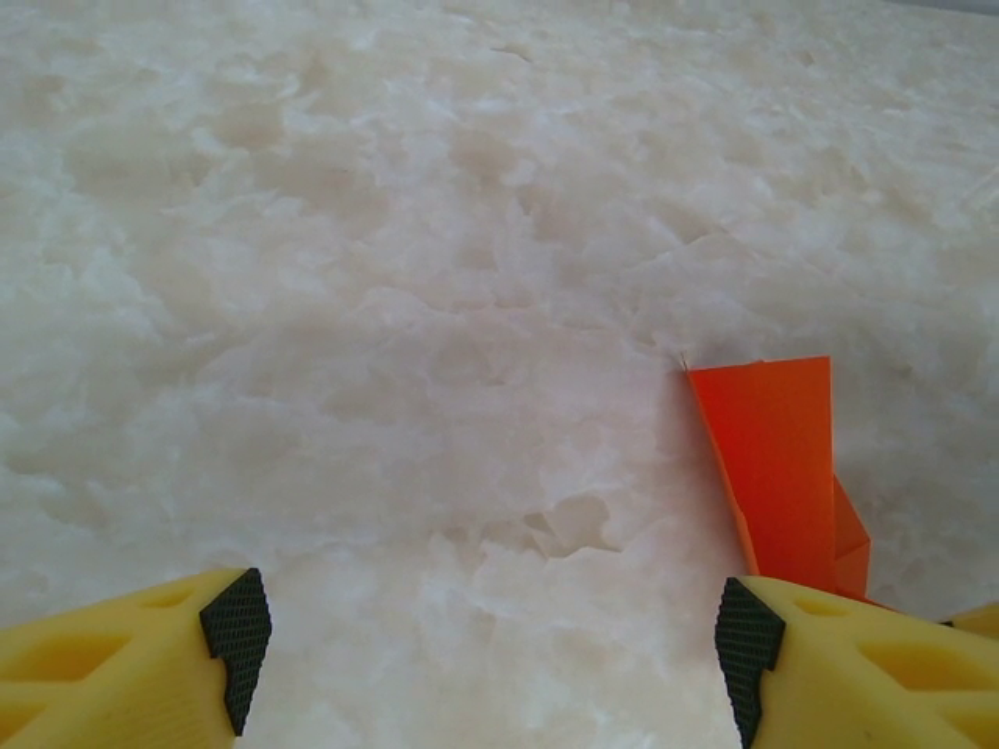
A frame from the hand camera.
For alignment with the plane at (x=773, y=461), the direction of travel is right.
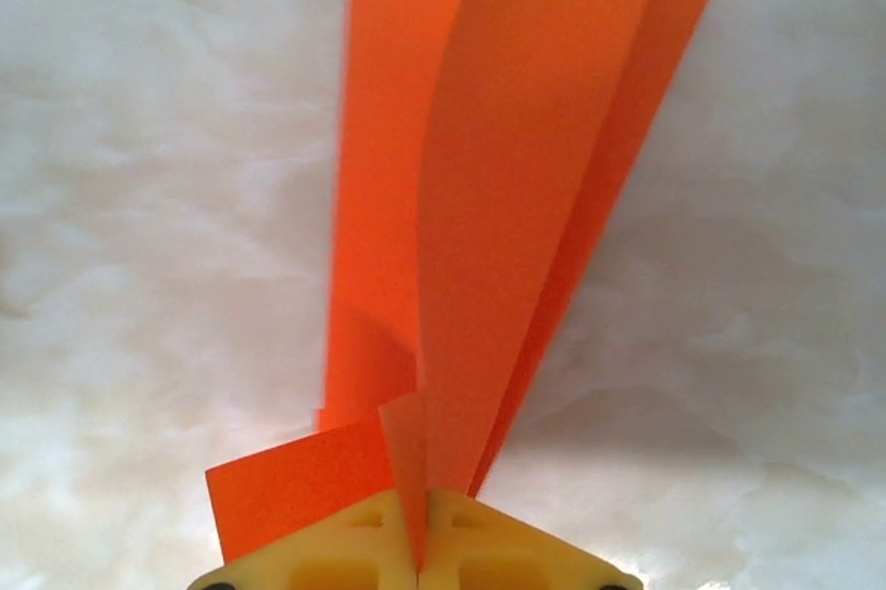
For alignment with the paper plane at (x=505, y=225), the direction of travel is right.
